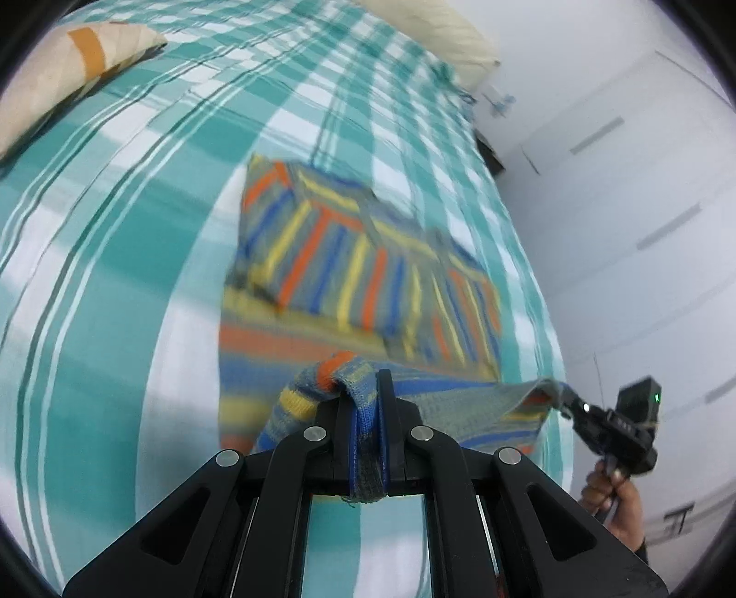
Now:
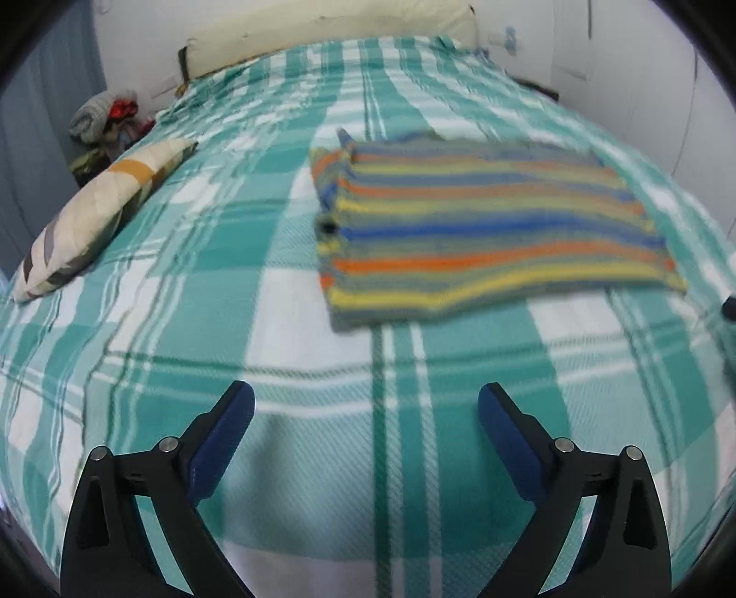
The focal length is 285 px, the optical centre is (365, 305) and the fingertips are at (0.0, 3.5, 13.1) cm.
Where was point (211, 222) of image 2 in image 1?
[130, 197]
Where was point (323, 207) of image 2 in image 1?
[242, 252]
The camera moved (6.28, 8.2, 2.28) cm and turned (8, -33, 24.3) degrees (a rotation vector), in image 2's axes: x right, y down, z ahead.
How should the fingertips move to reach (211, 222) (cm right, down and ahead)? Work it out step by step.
In image 1: (130, 197)
Lens distortion: too large to triangulate
Estimated depth ≈ 23.4 cm
Right of the camera ≈ -14.6 cm
Down from the camera ≈ -7.9 cm
Offset = (right, down, depth) − fingertips = (-14.6, -7.9, 23.4) − (0.0, 3.5, 13.1) = (-14.6, -11.4, 10.3) cm
Between the fingers? no
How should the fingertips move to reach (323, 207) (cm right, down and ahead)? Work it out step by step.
In image 1: (242, 252)
Lens distortion: small
Without the rotation = (242, 252) rotated by (-8, 33, -24.3) degrees = (408, 312)
Shift in y = 312 − 207 = 105 px
Pixels from centre = 312 − 305 = 7 px
Depth = (focal length × move down − pixels from centre × move ahead) ÷ shift = (285 × 8.2 − 7 × 2.28) ÷ 105 = (2337 − 15.96) ÷ 105 = 2321.04 ÷ 105 = 22.1 cm
Right of the camera ≈ -3.5 cm
Down from the camera ≈ -8.0 cm
Offset = (right, down, depth) − fingertips = (-3.5, -8.0, 22.1) − (0.0, 3.5, 13.1) = (-3.5, -11.5, 9.0) cm
Between the fingers? no
